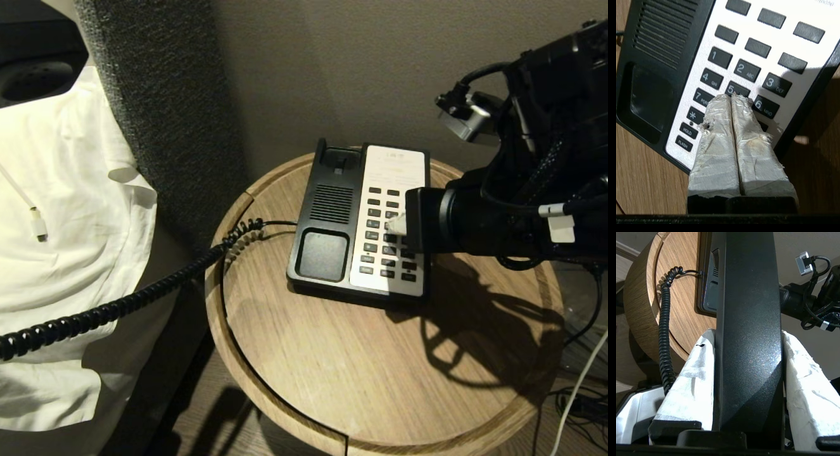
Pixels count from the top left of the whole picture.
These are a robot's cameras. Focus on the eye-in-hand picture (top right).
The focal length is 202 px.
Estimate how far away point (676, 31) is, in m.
0.139
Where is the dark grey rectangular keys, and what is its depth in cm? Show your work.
Location: (747, 69)
Endpoints: (736, 65), (757, 75)
Size in the image = √((757 - 736)² + (75 - 65)²) = 23 px
Actual size ≈ 1.4 cm
Depth = focal length × actual size / size in the image = 202 × 1.4 / 23 = 12.3 cm
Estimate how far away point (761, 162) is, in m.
0.076
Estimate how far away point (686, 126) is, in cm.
14.9
